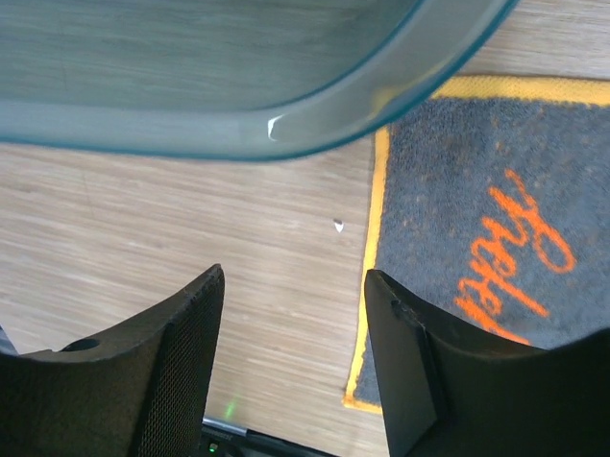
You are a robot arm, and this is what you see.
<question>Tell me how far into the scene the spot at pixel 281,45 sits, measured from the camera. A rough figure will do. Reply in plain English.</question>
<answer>Measured from the camera, the spot at pixel 281,45 is 16 centimetres away.</answer>
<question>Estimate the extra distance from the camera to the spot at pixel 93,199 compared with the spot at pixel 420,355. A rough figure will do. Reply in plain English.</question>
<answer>Measured from the camera, the spot at pixel 93,199 sits behind the spot at pixel 420,355 by 16 centimetres.</answer>
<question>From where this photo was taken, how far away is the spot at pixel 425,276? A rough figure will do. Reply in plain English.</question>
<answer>The distance from the camera to the spot at pixel 425,276 is 21 centimetres.</answer>
